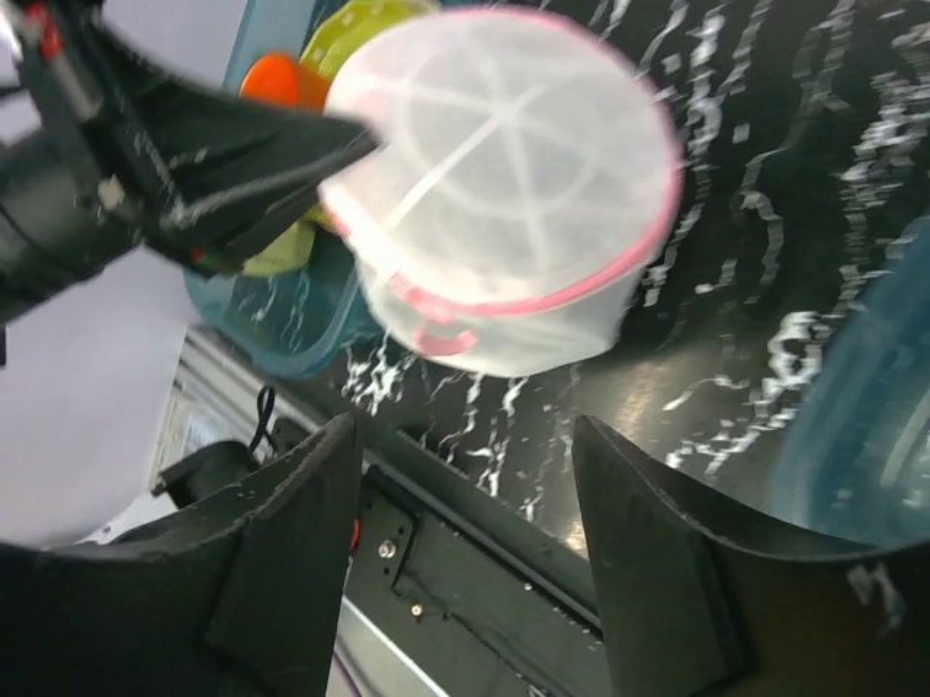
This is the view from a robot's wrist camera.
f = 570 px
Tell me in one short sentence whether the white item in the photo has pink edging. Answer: Yes, the white item has pink edging.
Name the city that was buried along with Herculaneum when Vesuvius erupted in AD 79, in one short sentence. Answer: The city was Pompeii.
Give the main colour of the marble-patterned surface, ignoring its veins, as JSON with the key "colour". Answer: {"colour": "black"}
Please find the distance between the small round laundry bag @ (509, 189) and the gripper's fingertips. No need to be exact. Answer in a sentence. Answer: Distance from the claw tips to the small round laundry bag @ (509, 189) is estimated at 12cm.
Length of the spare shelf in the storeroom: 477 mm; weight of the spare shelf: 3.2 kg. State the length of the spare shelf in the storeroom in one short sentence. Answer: The spare shelf in the storeroom is 477 mm long.
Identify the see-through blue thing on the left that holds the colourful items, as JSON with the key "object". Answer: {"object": "bin"}
